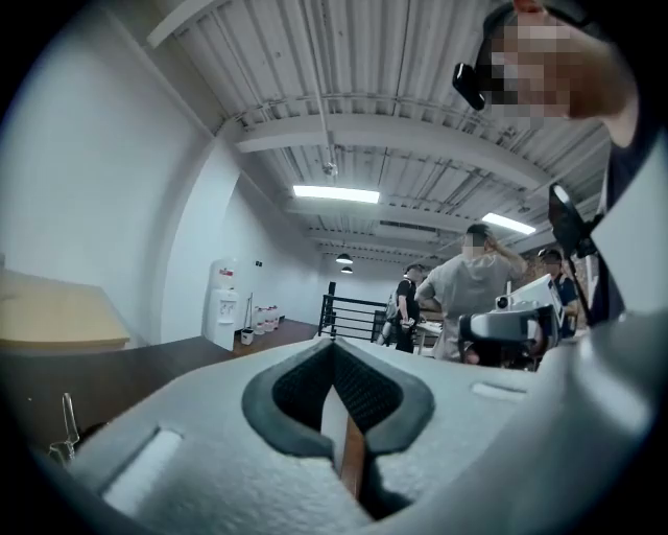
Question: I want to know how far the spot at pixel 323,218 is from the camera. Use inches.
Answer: 164.3 in

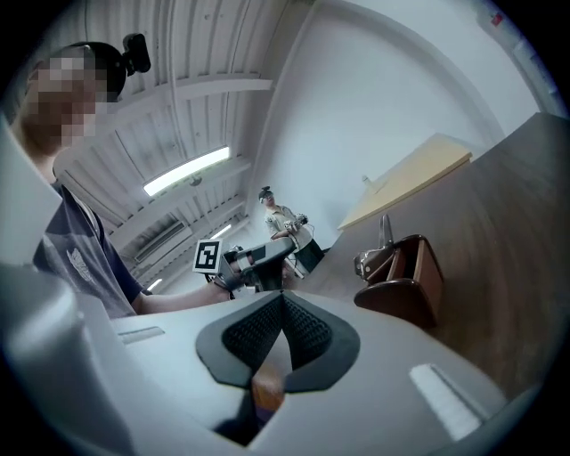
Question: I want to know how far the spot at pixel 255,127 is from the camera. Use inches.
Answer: 81.9 in

